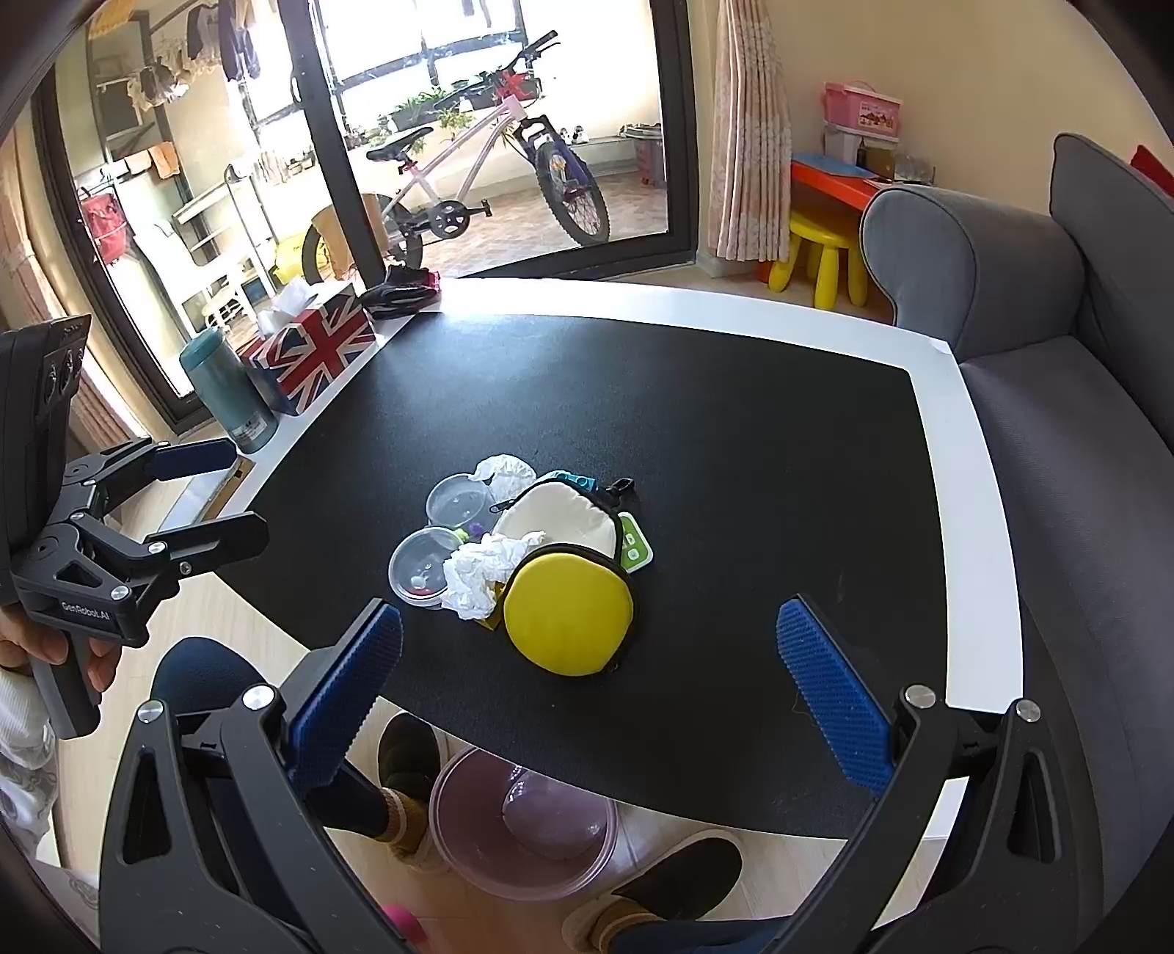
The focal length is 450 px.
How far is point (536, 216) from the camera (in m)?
1.743
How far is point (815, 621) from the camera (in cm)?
9.2
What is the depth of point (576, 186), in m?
1.493
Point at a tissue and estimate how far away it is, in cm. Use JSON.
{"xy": [483, 564], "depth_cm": 26.1}
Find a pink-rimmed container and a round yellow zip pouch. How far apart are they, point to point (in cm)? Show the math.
Pink-rimmed container: at (470, 833), depth ≈ 43.1 cm
Round yellow zip pouch: at (569, 607), depth ≈ 23.8 cm
Difference across the image ≈ 40.9 cm
Depth difference = 43.1 - 23.8 = 19.3 cm
Distance = √(difference across the image² + depth difference²) = √(40.9² + 19.3²) = 45.2 cm
